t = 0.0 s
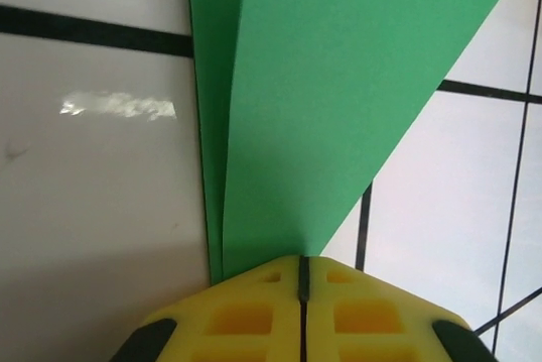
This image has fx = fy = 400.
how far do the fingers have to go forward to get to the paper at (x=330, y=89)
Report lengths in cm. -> 2.0 centimetres
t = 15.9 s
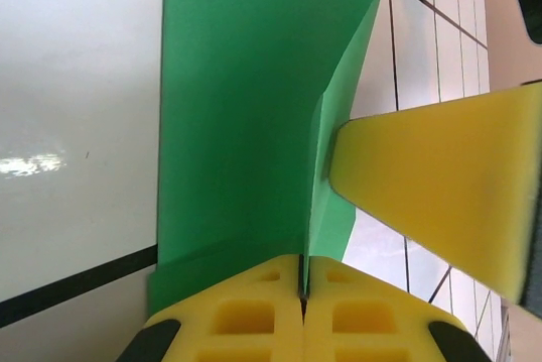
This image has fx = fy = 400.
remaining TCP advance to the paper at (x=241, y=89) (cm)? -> 3.4 centimetres
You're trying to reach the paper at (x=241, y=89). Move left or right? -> Left
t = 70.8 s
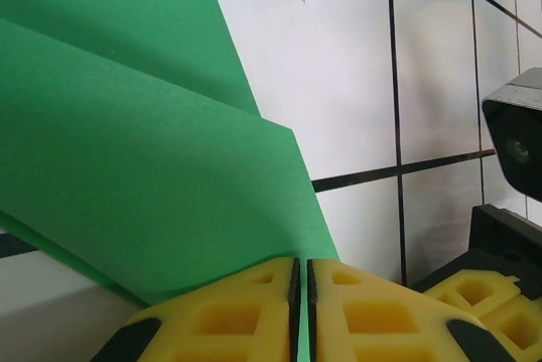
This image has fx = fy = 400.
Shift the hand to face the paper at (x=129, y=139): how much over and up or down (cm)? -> 2.9 centimetres left, 4.3 centimetres up
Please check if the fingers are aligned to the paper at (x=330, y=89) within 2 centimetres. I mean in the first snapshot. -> No
